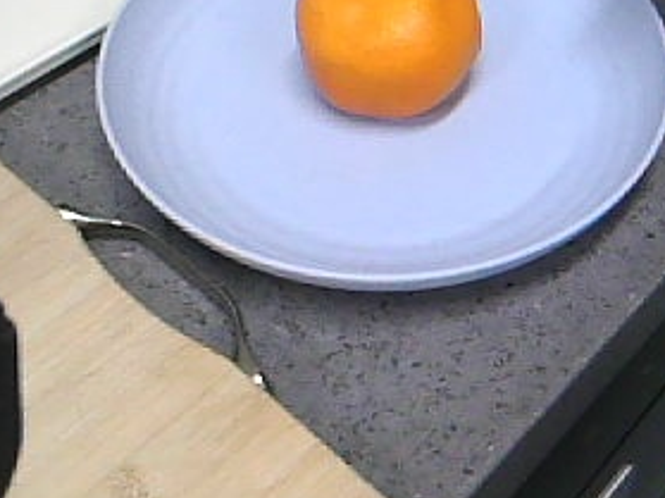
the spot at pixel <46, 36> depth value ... 50.7cm
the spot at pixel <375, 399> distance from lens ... 39.3cm
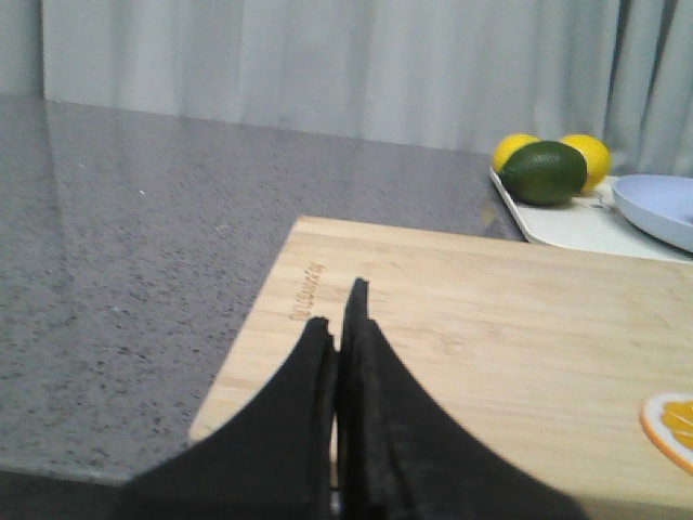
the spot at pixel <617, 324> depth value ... 30.3cm
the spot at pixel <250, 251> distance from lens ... 38.1cm
